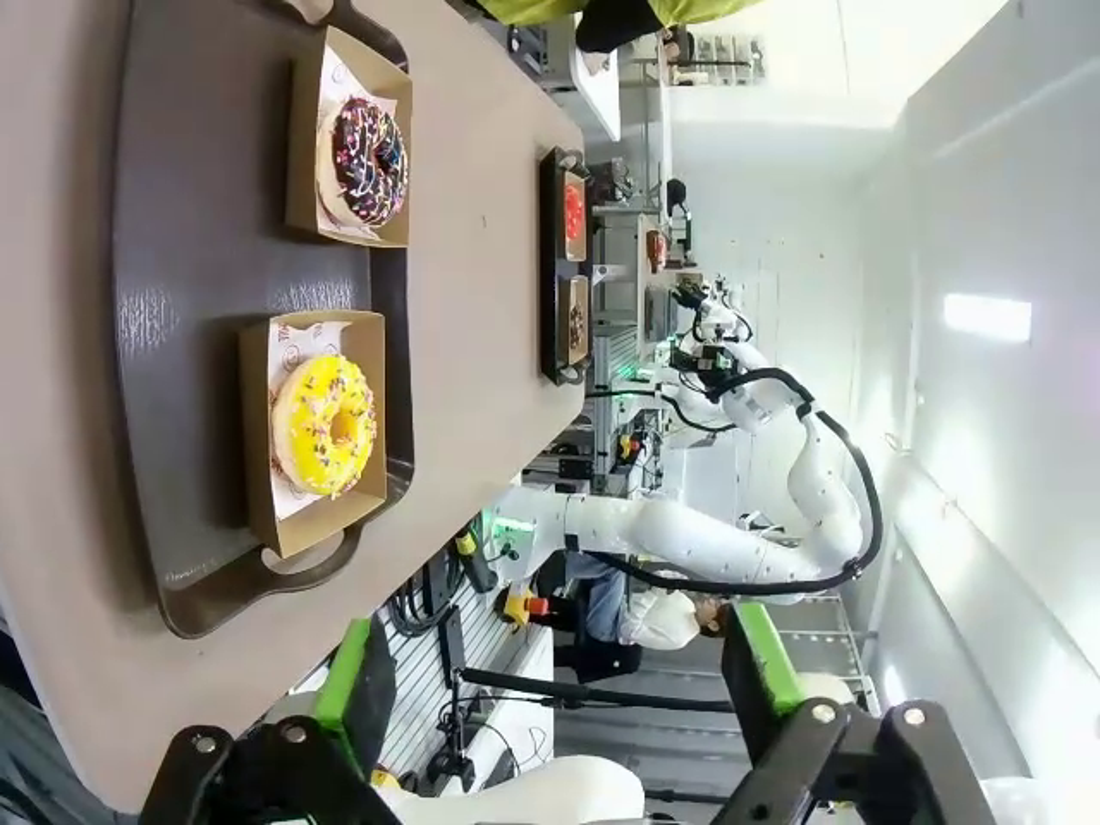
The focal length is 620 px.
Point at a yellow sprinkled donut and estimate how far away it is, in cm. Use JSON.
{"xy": [323, 425], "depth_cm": 38.5}
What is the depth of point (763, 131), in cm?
395.3
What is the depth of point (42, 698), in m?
0.20
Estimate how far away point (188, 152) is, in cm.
28.1
